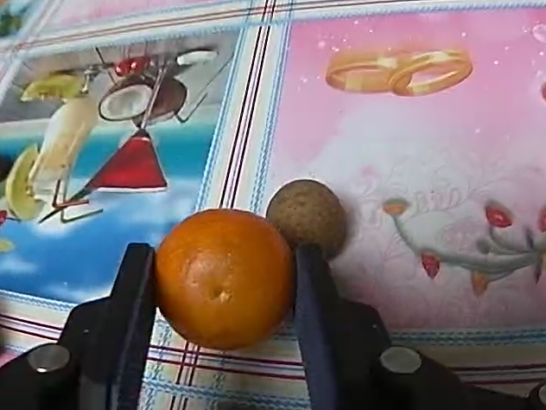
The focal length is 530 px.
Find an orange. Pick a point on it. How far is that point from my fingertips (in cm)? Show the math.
Where the fingertips would meet: at (224, 273), depth ≈ 12.9 cm
Orange: at (224, 268), depth ≈ 10.7 cm
Ahead = object depth − fingertip depth = 10.7 − 12.9 = -2.2 cm
Right of the fingertips ≈ 0.0 cm
Down from the fingertips ≈ -0.7 cm
Distance = √(ahead² + right² + down²) = √((-2.2)² + 0.0² + (-0.7)²) = 2.3 cm
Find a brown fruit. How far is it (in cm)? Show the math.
Location: (305, 210)
Edges: (281, 187), (341, 248)
Span in pixels = √((341 − 281)² + (248 − 187)²) = 86 px
Physical span ≈ 2.3 cm
Distance = focal length × physical span ÷ span in pixels = 530 × 2.3 ÷ 86 = 14.2 cm
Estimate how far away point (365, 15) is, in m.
0.20
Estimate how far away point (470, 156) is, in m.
0.15
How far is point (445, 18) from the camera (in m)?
0.19
